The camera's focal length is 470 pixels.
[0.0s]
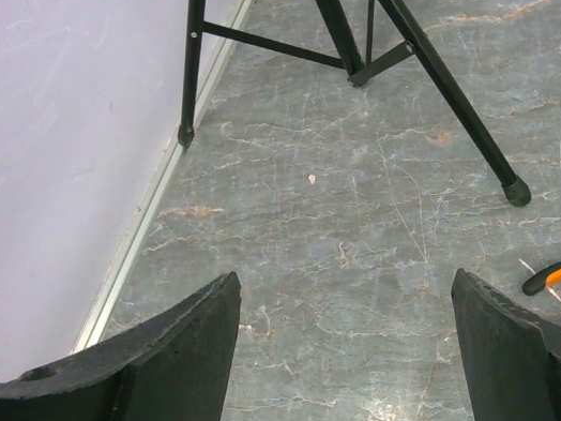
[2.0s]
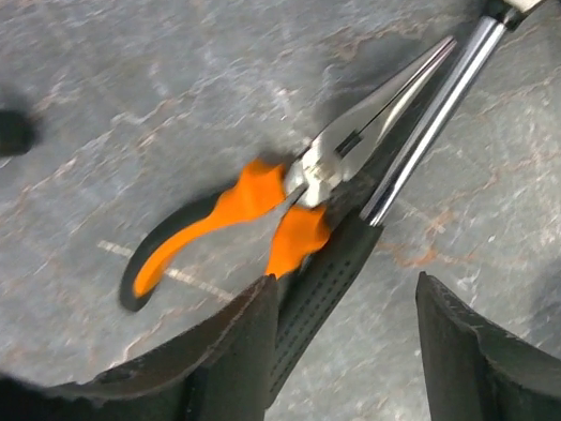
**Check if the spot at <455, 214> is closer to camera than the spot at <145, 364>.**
Nope.

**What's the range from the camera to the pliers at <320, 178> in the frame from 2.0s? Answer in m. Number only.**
0.162

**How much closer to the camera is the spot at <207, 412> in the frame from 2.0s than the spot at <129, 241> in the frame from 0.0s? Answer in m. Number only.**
0.424

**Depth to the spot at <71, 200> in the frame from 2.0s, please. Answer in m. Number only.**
0.208

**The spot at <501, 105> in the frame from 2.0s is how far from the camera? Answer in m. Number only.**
0.153

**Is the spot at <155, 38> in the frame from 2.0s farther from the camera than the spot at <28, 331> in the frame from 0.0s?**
Nope.

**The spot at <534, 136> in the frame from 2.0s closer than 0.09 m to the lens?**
Nope.

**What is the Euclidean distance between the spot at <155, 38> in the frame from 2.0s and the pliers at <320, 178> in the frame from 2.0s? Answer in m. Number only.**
0.078

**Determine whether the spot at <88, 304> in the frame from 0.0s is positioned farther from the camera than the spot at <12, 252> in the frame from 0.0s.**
Yep.

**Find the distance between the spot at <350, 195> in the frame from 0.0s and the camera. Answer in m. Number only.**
0.421

